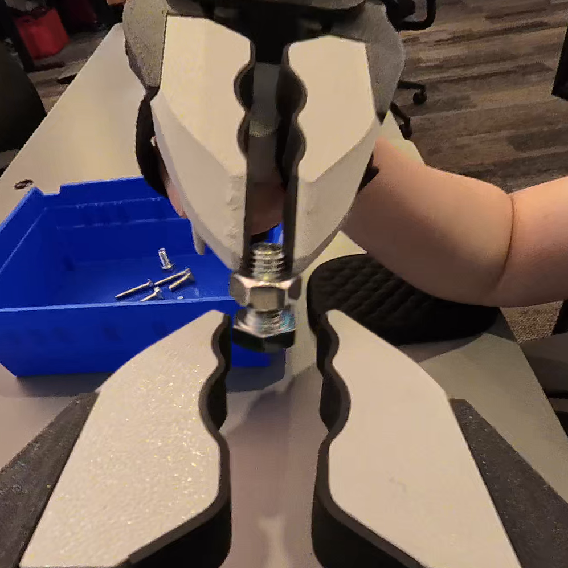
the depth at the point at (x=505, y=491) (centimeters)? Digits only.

7.1

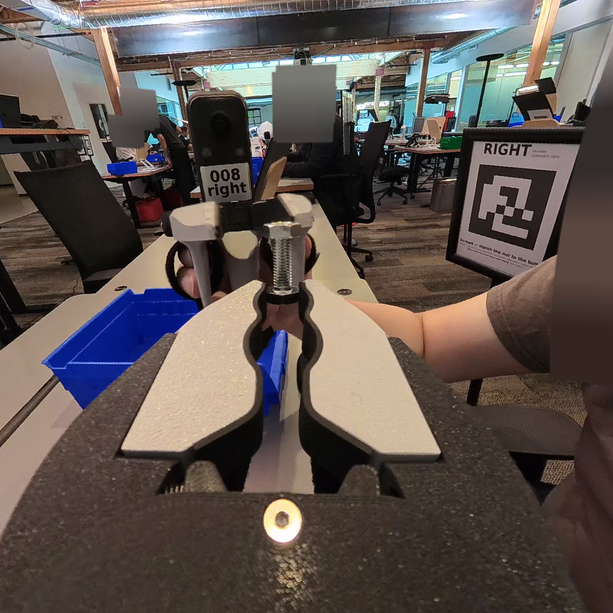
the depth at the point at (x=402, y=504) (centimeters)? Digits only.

5.4

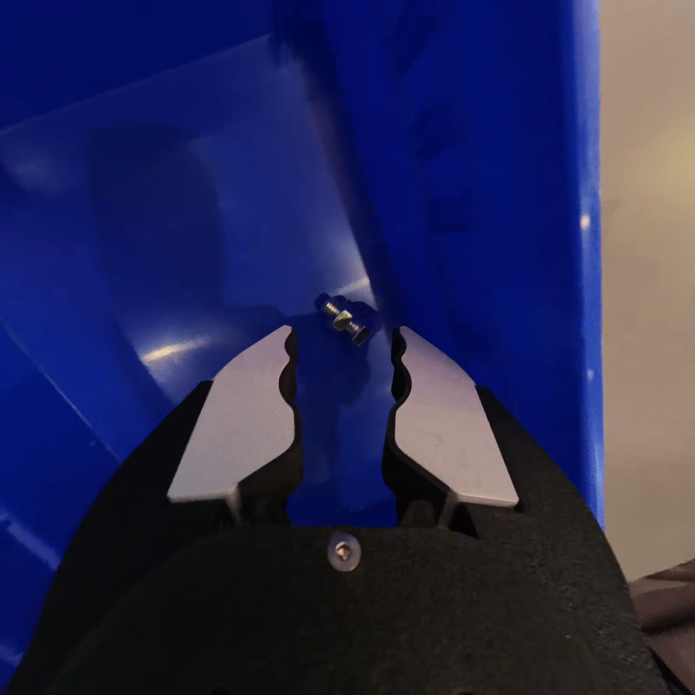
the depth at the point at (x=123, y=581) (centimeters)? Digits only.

4.8

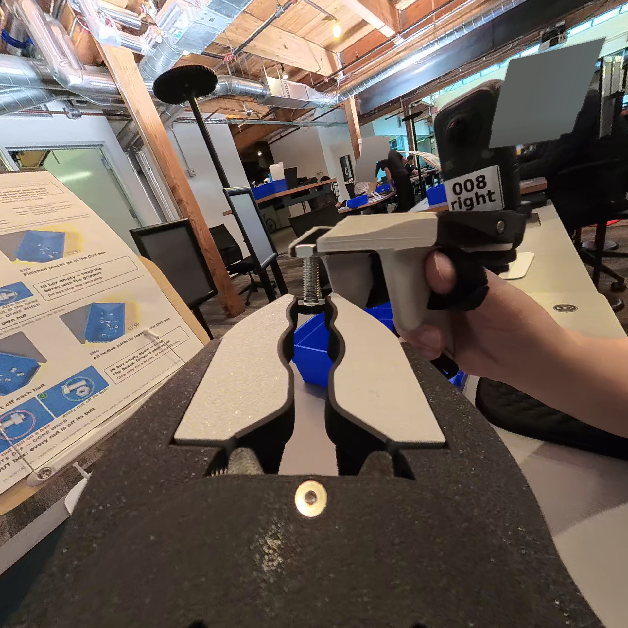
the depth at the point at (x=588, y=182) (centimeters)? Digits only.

144.2

